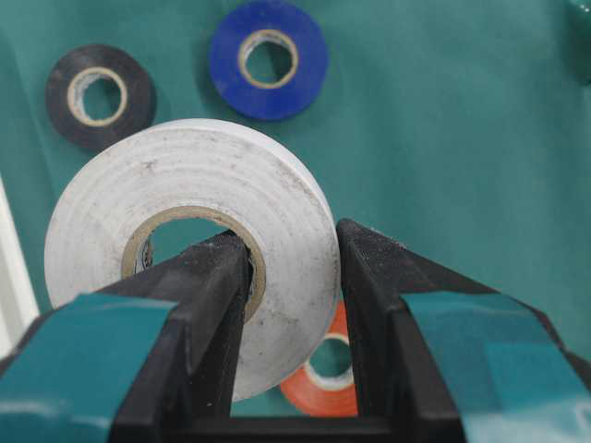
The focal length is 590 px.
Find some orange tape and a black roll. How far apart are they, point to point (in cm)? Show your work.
Orange tape: at (319, 396), depth: about 38.0 cm
Black roll: at (87, 64), depth: about 37.4 cm
Gap across the image: about 26.0 cm
Depth gap = 38.0 - 37.4 = 0.6 cm
Distance = sqrt(gap across the image^2 + depth gap^2) = sqrt(26.0^2 + 0.6^2) = 26.0 cm
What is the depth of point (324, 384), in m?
0.383
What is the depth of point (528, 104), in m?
0.389
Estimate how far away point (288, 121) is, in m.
0.392
